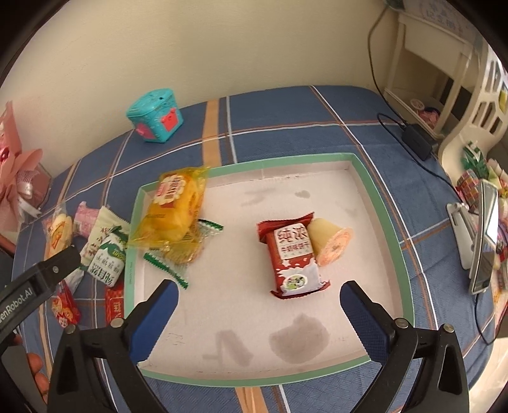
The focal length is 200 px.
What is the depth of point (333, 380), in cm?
13.9
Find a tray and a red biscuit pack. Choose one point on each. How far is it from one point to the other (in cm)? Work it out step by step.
Tray: pixel (228, 333), depth ≈ 17.1 cm
Red biscuit pack: pixel (286, 237), depth ≈ 18.3 cm
Difference across the image ≈ 11.1 cm
Depth difference = 18.3 - 17.1 = 1.2 cm
Total distance = √(difference across the image² + depth difference²) = √(11.1² + 1.2²) = 11.2 cm
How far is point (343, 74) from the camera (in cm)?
35.2
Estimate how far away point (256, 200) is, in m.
0.234
